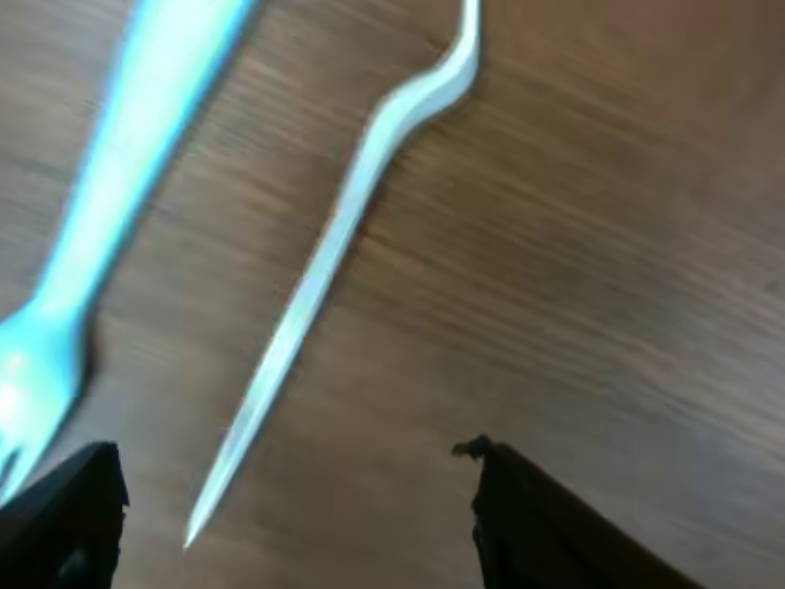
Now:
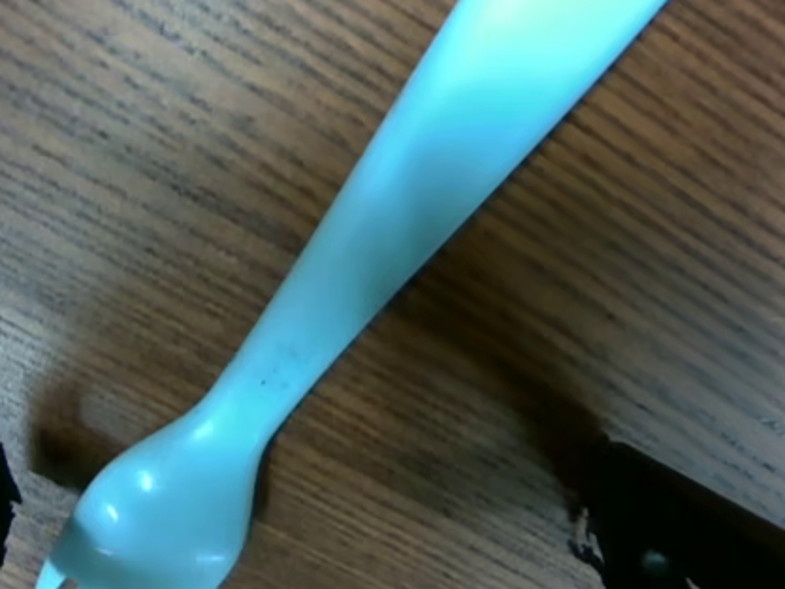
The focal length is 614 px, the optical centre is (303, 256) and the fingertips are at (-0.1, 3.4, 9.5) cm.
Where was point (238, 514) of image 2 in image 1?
[69, 365]
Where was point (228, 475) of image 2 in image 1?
[64, 335]
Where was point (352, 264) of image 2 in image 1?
[113, 188]
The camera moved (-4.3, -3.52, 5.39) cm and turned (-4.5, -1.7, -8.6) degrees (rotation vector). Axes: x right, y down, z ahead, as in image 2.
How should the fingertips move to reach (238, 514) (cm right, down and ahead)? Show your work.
Match in image 1: (69, 365)
Lens distortion: small
Corrected for the turn = (69, 365) rotated by (4.5, 1.7, 8.6) degrees = (82, 281)
Disparity in y = 281 - 514 = -233 px
Pixels from centre = 281 - 256 = 25 px
Depth = (focal length · move down - pixels from centre · move ahead) / disparity = (614 · (-3.52) - 25 · 5.39) / (-233) = (-2161.28 - 134.75) / (-233) = -2296.03 / (-233) = 9.9 cm
Right of the camera = (x - centre x) · depth / focal length = (238 - 303) · 9.9 / 614 = -1.0 cm
Down from the camera = (y - centre y) · depth / focal length = (514 - 256) · 9.9 / 614 = 4.2 cm
From the fingertips = (right, down, depth) - fingertips = (-1.0, 4.2, 9.9) - (-0.1, 3.4, 9.5) = (-0.9, 0.8, 0.4) cm
Would closing now pinch that exact spot? yes
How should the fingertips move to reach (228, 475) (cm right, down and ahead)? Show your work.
Match in image 1: (64, 335)
Lens distortion: small
Corrected for the turn = (64, 335) rotated by (4.5, 1.7, 8.6) degrees = (80, 251)
Disparity in y = 251 - 475 = -224 px
Pixels from centre = 251 - 256 = -5 px
Depth = (focal length · move down - pixels from centre · move ahead) / disparity = (614 · (-3.52) - (-5) · 5.39) / (-224) = (-2161.28 - (-26.95)) / (-224) = -2134.33 / (-224) = 9.5 cm
Right of the camera = (x - centre x) · depth / focal length = (228 - 303) · 9.5 / 614 = -1.2 cm
Down from the camera = (y - centre y) · depth / focal length = (475 - 256) · 9.5 / 614 = 3.4 cm
From the fingertips = (right, down, depth) - fingertips = (-1.2, 3.4, 9.5) - (-0.1, 3.4, 9.5) = (-1.1, 0.0, 0.0) cm
Would closing now pinch that exact spot? yes
